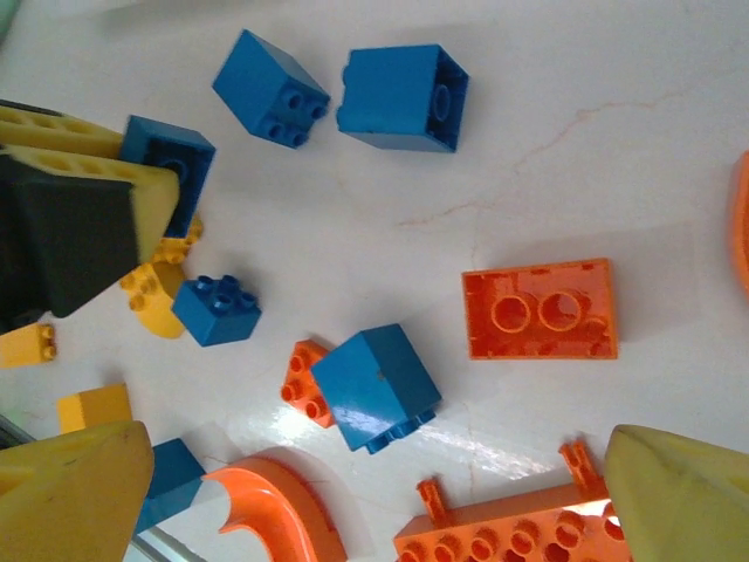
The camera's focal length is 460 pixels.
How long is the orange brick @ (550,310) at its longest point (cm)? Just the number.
4.7
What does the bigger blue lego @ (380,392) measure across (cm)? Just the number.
4.2
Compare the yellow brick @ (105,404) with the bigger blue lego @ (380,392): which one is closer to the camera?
bigger blue lego
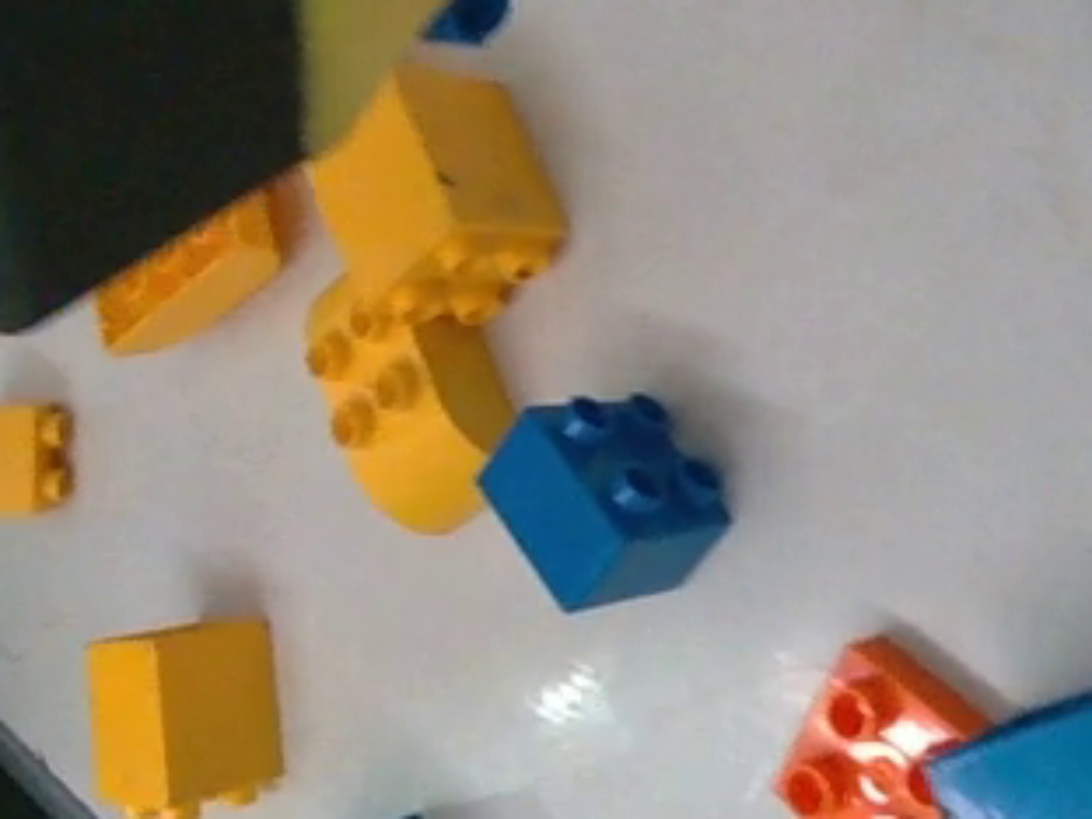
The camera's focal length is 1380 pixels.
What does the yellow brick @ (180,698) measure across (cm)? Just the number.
4.2
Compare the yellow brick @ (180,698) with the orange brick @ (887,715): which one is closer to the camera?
orange brick
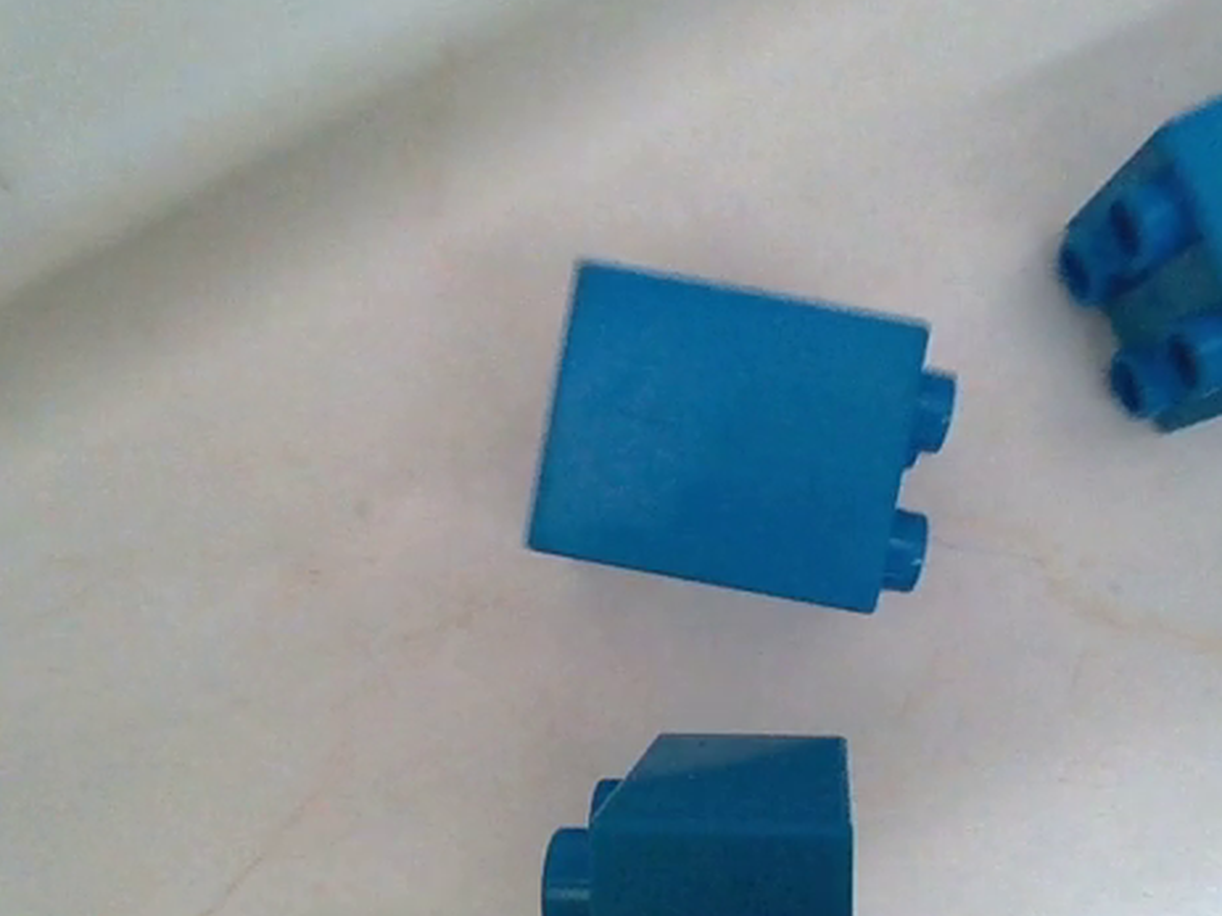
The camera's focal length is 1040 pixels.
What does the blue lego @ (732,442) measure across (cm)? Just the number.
3.8
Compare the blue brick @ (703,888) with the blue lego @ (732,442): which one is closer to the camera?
blue brick
